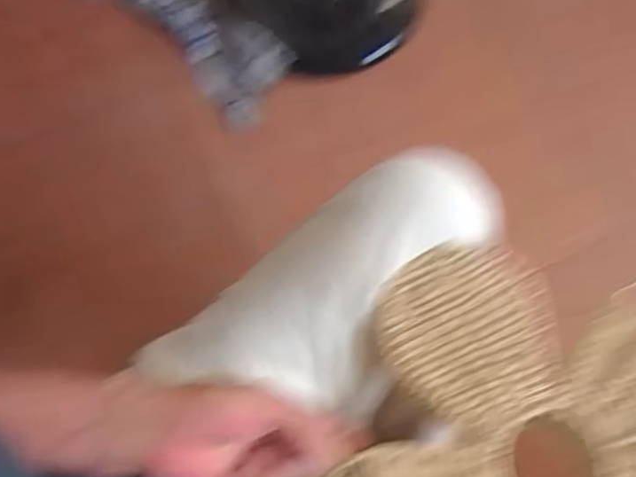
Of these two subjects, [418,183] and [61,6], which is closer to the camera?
[418,183]

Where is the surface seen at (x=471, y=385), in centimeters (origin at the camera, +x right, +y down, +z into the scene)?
(11.1, 10.6, 40.5)

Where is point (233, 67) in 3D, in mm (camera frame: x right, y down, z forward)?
(-127, -278, 1094)

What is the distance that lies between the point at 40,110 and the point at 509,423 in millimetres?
1003

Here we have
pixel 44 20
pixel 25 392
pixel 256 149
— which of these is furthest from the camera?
pixel 44 20

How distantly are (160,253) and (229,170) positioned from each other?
0.181 metres

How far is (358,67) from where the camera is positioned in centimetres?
109.8

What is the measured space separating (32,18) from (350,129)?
0.586 metres

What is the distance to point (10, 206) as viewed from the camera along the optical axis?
3.509 ft

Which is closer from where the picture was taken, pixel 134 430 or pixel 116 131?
pixel 134 430

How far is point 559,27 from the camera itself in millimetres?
1411

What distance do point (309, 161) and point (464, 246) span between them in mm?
675

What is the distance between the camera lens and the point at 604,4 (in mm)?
1352

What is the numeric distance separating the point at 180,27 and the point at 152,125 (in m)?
0.168

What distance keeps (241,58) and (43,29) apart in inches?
14.24

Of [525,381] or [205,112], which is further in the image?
[205,112]

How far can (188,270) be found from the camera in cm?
107.1

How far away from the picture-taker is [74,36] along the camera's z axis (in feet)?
3.865

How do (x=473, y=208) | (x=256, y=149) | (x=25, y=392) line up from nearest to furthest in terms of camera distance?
(x=25, y=392)
(x=473, y=208)
(x=256, y=149)

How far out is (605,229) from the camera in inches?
35.07

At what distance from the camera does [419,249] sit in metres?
0.443

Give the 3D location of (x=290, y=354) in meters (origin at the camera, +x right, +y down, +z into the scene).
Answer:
(-0.018, 0.087, 0.443)

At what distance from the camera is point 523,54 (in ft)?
4.821
